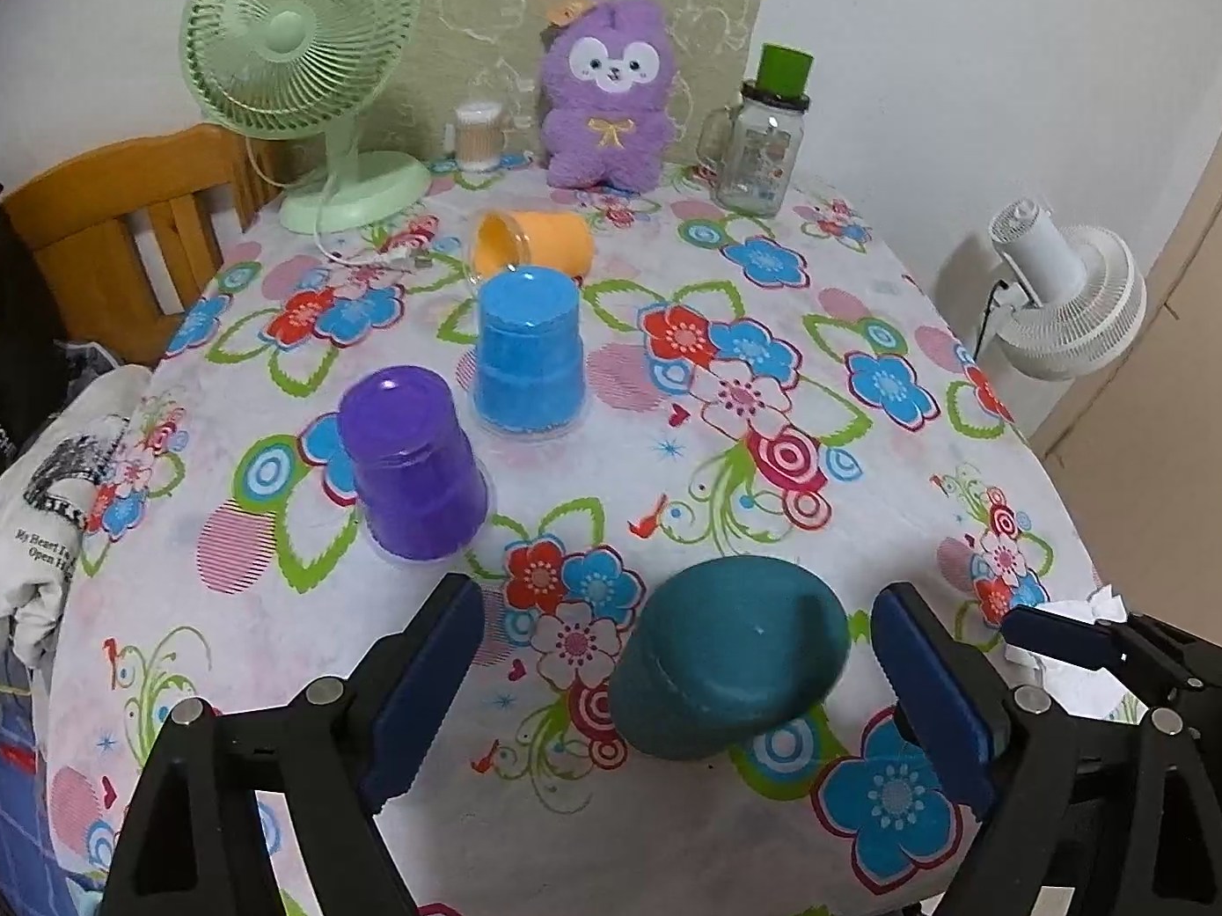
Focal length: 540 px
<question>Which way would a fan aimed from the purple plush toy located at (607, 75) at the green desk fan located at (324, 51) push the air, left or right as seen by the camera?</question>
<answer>left</answer>
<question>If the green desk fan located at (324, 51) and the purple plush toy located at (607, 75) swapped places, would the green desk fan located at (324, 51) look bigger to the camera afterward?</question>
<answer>no</answer>
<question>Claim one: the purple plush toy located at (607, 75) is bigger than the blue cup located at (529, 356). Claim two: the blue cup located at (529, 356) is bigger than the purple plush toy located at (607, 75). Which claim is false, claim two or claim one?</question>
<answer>claim two</answer>
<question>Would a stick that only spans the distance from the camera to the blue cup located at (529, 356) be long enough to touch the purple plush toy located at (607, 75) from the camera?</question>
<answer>no</answer>
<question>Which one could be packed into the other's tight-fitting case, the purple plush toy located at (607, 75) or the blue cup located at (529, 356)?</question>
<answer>the blue cup</answer>
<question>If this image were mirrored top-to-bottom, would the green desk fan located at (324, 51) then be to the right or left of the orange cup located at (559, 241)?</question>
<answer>left</answer>
